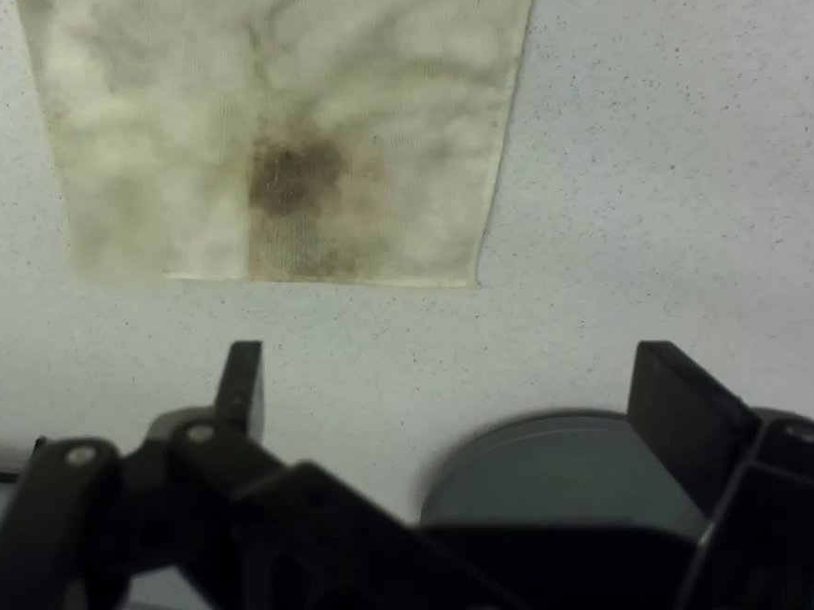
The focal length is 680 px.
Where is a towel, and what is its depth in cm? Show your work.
Location: (290, 97)
Edge pixels: (41, 112), (510, 112)
Span in pixels = 510 - 41 = 469 px
Physical span: about 29.5 cm
Distance = focal length * physical span / span in pixels = 680 * 29.5 / 469 = 42.8 cm
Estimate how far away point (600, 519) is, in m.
0.623
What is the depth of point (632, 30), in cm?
38.0
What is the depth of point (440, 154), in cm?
43.4
